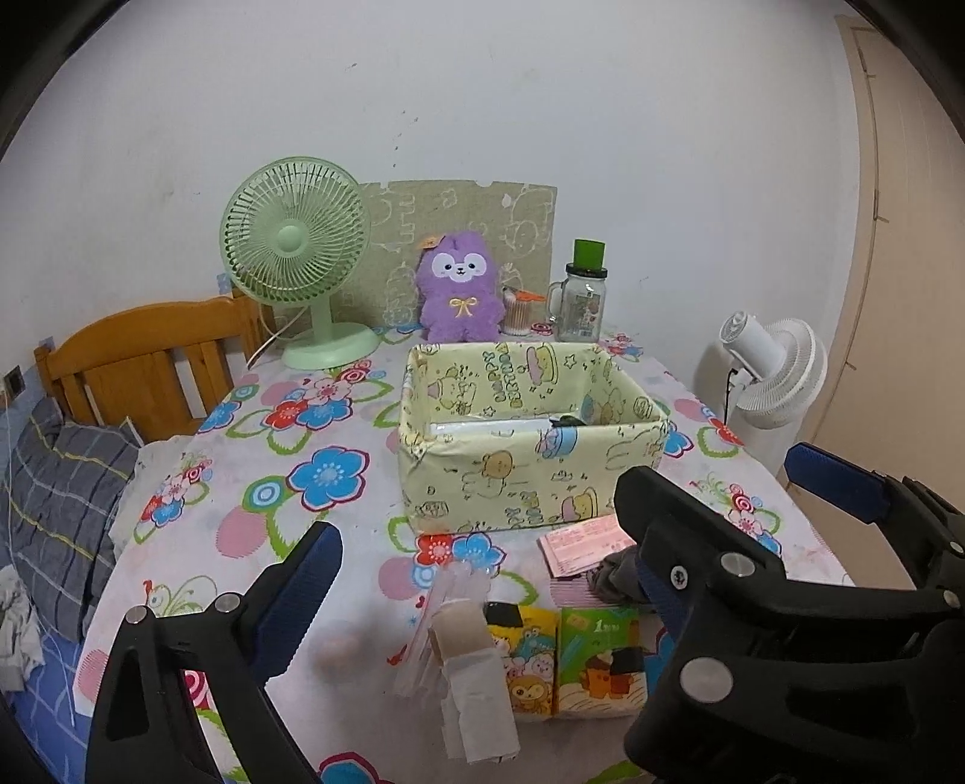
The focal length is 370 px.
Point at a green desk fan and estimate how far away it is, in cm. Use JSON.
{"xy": [296, 254], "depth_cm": 39.7}
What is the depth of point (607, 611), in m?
0.20
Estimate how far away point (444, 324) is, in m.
0.57
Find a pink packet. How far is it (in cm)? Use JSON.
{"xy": [582, 543], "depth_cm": 26.3}
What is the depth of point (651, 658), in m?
0.19
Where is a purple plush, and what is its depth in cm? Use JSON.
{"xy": [461, 289], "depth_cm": 56.9}
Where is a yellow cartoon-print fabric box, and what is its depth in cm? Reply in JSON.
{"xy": [518, 476], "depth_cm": 24.8}
